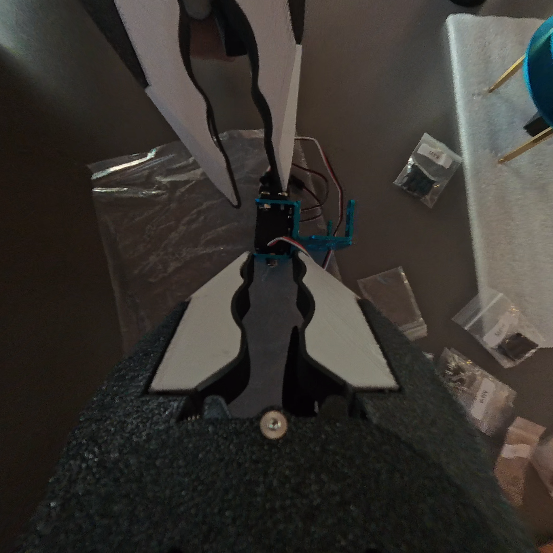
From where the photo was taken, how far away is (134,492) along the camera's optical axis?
0.138 feet

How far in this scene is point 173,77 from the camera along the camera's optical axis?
0.334 feet

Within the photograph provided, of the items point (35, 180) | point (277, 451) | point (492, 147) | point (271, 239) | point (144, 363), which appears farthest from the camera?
point (492, 147)

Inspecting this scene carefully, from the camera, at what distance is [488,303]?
0.186 metres

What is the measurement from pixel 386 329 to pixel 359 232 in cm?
13.3

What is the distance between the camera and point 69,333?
0.174m

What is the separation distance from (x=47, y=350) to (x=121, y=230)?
0.340ft

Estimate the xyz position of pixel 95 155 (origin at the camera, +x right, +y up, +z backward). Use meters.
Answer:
(-0.150, 0.100, -0.192)

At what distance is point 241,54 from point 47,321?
0.224 m

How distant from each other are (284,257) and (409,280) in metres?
0.119

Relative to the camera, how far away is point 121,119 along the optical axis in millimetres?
197

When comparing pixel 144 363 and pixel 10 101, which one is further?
pixel 10 101

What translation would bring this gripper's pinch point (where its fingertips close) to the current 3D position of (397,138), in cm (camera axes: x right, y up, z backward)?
(11.0, 11.0, -5.8)

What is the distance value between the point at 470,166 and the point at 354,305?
213 mm

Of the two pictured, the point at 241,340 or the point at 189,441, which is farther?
the point at 241,340

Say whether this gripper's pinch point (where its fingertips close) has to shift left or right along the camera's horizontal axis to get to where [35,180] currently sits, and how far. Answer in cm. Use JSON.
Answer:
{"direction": "left", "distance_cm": 19.3}

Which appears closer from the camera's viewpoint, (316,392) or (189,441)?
(189,441)

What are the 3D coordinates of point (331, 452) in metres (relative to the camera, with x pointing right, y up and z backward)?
(0.011, -0.036, -0.047)

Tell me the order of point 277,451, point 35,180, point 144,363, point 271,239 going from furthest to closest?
point 35,180, point 271,239, point 144,363, point 277,451

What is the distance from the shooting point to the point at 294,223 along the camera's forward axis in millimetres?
138

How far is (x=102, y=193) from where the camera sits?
0.618 ft

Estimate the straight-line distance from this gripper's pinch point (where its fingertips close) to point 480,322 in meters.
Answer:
0.173

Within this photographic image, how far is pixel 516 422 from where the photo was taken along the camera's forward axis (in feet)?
0.598

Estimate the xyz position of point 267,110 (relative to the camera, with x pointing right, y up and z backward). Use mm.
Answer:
(-4, 82, -114)

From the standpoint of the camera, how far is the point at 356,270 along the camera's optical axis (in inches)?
7.60

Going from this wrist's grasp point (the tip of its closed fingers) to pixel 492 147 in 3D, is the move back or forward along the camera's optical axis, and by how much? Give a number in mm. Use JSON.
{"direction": "forward", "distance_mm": 57}
